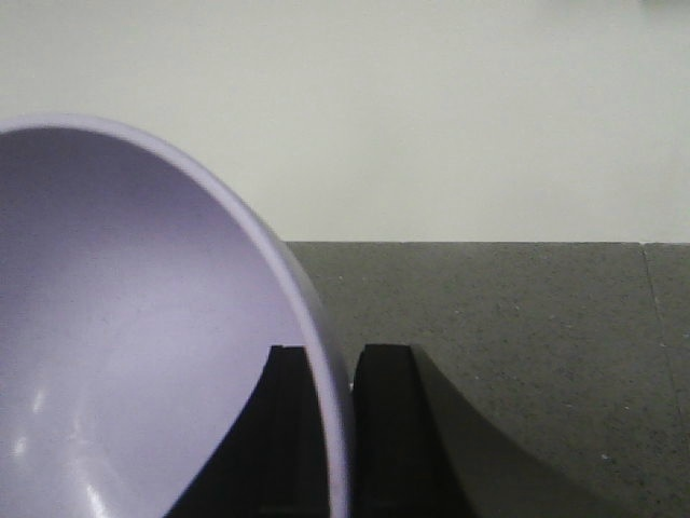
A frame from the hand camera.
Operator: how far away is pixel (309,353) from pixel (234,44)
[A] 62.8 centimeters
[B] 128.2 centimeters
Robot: [A] 62.8 centimeters
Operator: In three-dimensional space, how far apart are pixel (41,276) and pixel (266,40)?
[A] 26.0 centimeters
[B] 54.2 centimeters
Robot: [B] 54.2 centimeters
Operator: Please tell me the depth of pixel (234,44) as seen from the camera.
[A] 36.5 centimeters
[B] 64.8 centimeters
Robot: [B] 64.8 centimeters
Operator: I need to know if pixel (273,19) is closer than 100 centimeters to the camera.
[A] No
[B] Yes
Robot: [B] Yes
